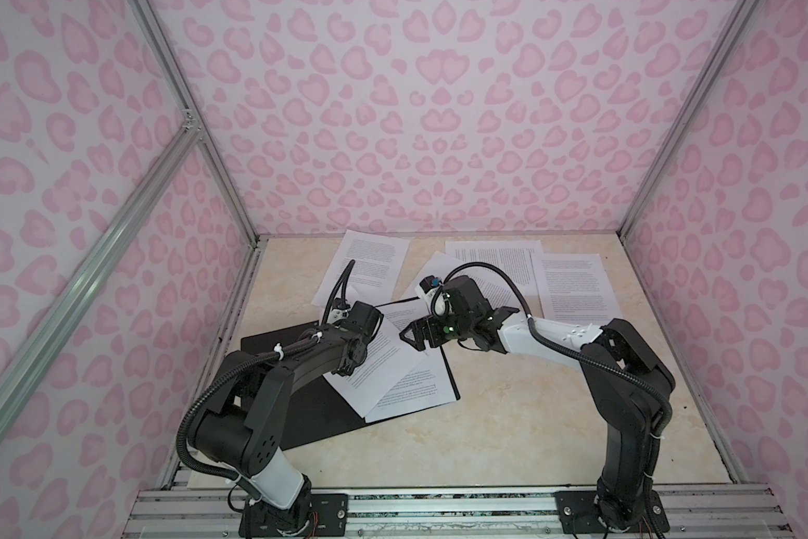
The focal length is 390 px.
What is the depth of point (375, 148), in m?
1.041
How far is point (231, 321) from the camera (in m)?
1.066
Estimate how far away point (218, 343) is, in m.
1.048
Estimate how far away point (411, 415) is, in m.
0.873
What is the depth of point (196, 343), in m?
0.990
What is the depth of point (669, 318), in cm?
107.8
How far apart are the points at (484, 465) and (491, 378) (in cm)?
19.5
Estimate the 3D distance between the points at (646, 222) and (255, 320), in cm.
116.7
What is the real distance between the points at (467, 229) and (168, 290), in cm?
83.6
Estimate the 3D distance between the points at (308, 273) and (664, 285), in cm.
101.8
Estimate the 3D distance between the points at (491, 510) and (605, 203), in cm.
90.3
